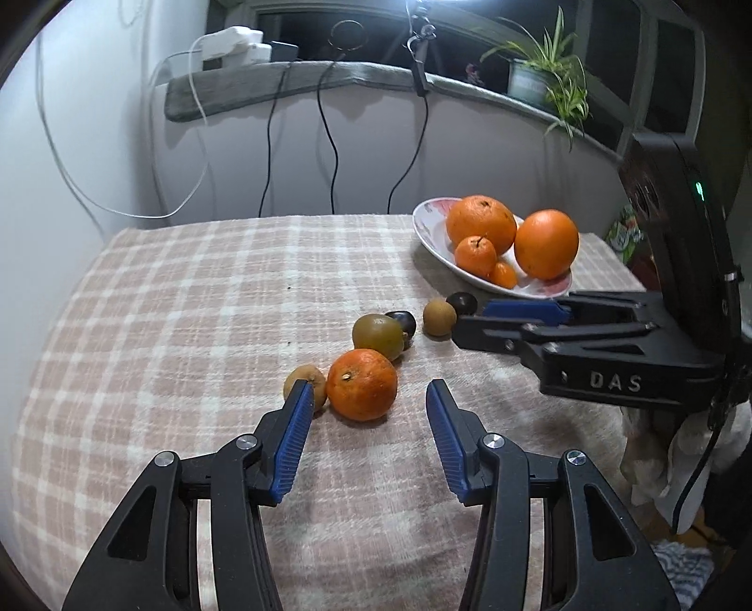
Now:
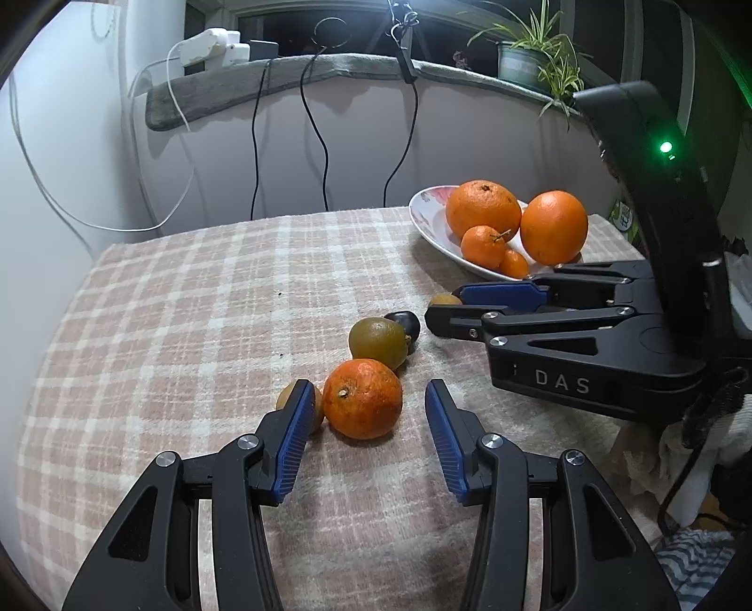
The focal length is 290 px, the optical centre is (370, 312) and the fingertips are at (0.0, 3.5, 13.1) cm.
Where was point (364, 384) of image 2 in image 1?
[365, 370]
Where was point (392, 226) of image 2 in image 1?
[395, 233]
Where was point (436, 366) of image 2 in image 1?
[428, 363]
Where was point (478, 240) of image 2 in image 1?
[472, 250]
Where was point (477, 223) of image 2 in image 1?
[473, 234]
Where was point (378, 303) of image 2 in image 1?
[379, 303]
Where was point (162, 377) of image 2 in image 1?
[174, 356]
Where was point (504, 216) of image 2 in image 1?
[499, 231]
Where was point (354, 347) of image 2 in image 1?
[356, 339]
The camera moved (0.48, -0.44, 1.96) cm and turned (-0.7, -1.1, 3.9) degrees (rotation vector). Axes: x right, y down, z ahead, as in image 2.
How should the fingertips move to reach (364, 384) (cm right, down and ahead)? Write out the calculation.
Match in image 1: (365, 370)
Lens distortion: small
With the camera's turn undone = (365, 370) rotated by (0.7, 1.1, -3.9) degrees = (374, 366)
Disparity in y = 366 - 384 = -18 px
Pixels from centre = 366 - 312 = 54 px
Depth = (focal length * move down - pixels from centre * move ahead) / disparity = (290 * (-0.44) - 54 * 1.96) / (-18) = (-127.6 - 105.84) / (-18) = -233.44 / (-18) = 13.0 cm
Right of the camera = (x - centre x) * depth / focal length = (364 - 370) * 13.0 / 290 = -0.3 cm
Down from the camera = (y - centre y) * depth / focal length = (384 - 312) * 13.0 / 290 = 3.2 cm
Offset = (right, down, depth) - fingertips = (-0.3, 3.2, 13.0) - (0.0, 3.5, 13.1) = (-0.3, -0.3, -0.1) cm
Would the fingertips close on that exact spot? yes
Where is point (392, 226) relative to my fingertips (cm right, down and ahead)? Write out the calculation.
Match in image 1: (395, 233)
Lens distortion: small
With the camera's turn undone = (395, 233) rotated by (0.7, 1.1, -3.9) degrees = (395, 227)
Disparity in x = 395 - 392 = 3 px, too small to triangulate
Depth ≈ 29.0 cm
Right of the camera ≈ 2.2 cm
Down from the camera ≈ -8.9 cm
Offset = (right, down, depth) - fingertips = (2.2, -8.9, 29.0) - (0.0, 3.5, 13.1) = (2.2, -12.4, 15.9) cm
Would the fingertips close on that exact spot? no
